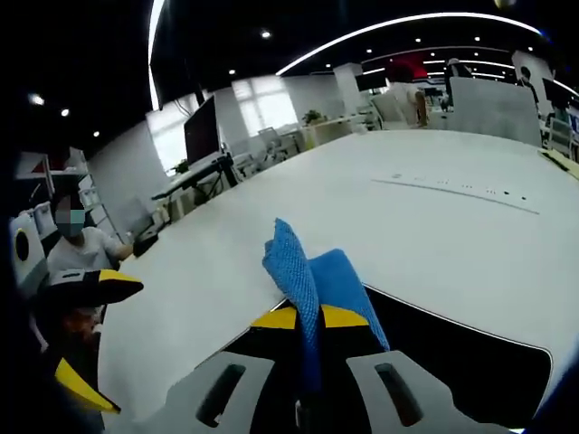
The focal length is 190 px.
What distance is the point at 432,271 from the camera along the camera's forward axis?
0.13 m

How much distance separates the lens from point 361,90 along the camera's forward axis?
2951 millimetres

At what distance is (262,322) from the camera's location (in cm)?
8.2

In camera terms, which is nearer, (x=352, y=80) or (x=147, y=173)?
(x=147, y=173)

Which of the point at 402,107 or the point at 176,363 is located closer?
the point at 176,363

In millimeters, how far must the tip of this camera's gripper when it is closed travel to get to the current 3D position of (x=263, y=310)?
52

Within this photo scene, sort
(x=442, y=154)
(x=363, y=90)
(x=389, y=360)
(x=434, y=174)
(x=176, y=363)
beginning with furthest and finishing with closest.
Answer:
(x=363, y=90), (x=442, y=154), (x=434, y=174), (x=176, y=363), (x=389, y=360)

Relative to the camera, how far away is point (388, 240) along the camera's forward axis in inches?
6.94

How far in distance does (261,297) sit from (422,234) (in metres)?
0.17

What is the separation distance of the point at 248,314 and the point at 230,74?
5.07 metres

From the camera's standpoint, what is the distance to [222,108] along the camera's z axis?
3.58m

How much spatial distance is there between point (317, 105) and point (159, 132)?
423.6 centimetres

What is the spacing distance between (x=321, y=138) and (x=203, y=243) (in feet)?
11.09

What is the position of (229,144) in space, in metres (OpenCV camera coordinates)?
(-1.611, -1.781, 3.884)

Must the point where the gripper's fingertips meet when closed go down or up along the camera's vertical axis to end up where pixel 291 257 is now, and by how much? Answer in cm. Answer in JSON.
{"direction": "up", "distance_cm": 3.3}

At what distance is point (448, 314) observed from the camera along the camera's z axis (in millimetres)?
90

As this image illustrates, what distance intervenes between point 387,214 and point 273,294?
15.8 cm

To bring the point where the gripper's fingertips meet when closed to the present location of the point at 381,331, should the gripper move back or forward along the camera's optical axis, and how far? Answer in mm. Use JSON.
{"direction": "back", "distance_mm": 32}

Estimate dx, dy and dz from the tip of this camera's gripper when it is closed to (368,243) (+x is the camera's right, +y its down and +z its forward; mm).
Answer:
(57, -34, 55)

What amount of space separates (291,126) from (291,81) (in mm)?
1415

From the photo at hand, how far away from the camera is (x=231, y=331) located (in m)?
0.14

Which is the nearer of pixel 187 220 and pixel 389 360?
pixel 389 360

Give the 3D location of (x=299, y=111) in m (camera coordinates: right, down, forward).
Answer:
(-0.008, -3.015, 4.584)

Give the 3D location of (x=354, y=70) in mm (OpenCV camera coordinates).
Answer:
(1644, -4649, 4284)

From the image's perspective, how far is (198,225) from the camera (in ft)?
1.28

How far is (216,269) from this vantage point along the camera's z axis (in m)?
0.22

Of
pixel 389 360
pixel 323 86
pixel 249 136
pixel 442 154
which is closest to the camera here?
pixel 389 360
